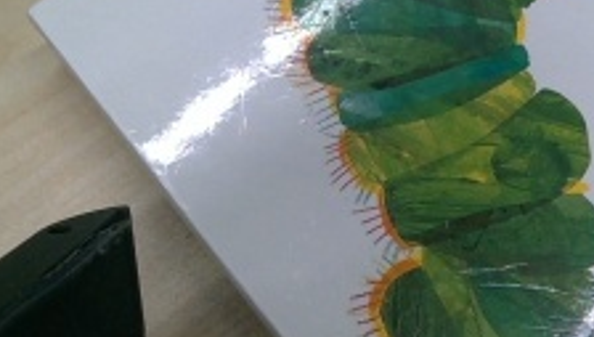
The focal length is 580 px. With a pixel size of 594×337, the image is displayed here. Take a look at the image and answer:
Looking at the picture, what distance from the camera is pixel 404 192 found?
0.325 feet

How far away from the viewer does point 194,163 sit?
0.342 feet

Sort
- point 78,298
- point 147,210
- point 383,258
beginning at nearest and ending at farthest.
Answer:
point 78,298 < point 383,258 < point 147,210

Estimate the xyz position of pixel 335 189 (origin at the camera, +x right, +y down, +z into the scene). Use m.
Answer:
(0.007, 0.004, 0.100)

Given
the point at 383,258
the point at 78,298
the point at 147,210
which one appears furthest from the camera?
the point at 147,210

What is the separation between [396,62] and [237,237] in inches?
1.72

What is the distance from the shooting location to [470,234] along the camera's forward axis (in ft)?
0.314

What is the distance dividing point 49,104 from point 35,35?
0.018 metres

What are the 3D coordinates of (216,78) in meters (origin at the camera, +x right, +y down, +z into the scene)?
(-0.014, -0.016, 0.110)

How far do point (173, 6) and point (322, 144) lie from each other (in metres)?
0.041

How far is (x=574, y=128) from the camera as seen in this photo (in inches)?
3.98

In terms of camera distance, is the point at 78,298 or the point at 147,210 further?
the point at 147,210

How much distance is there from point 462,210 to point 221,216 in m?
0.042

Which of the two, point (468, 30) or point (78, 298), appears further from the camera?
point (468, 30)

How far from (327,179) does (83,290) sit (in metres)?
0.044

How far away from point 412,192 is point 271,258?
1.05 inches

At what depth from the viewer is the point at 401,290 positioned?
93 mm

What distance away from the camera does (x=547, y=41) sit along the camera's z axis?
0.108 m

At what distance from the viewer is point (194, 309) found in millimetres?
111

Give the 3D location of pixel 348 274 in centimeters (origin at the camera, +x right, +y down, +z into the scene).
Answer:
(0.9, 1.8, 9.5)

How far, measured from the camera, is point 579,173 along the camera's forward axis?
97 mm

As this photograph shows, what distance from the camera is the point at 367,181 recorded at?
0.329ft
